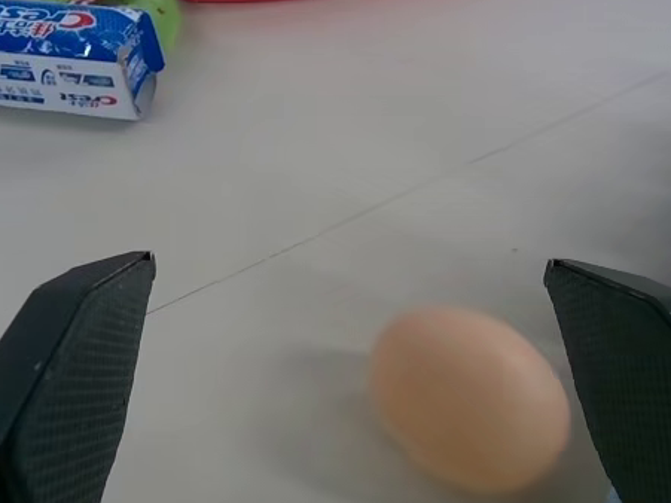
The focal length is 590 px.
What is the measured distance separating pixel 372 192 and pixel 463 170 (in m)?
0.040

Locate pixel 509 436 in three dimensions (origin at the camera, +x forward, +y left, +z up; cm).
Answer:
(14.2, -4.1, -4.4)

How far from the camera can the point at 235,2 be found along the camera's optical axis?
29.8 cm

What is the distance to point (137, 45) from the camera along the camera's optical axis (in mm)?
222

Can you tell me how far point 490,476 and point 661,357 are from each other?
8.4 cm

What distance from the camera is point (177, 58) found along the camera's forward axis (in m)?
0.269

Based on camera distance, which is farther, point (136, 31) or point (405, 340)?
point (136, 31)

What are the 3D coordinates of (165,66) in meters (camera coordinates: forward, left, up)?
(0.265, 0.078, 0.086)

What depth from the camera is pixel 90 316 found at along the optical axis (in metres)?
0.071

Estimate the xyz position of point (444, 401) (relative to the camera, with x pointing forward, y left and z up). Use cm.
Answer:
(14.2, -2.6, -3.6)

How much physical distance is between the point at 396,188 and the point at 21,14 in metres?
0.157

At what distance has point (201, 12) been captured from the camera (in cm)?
29.2

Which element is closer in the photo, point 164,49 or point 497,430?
point 497,430

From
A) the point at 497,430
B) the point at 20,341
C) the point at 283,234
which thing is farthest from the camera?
the point at 283,234

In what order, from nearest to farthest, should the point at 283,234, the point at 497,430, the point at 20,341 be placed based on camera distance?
the point at 20,341 < the point at 497,430 < the point at 283,234

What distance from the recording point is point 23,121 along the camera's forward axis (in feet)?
0.797

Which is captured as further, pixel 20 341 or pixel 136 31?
pixel 136 31

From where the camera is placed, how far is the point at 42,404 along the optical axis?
0.197 ft

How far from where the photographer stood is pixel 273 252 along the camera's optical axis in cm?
20.6

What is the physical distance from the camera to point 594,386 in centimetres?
8.9

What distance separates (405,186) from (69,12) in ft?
0.471

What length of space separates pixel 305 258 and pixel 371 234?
0.087ft
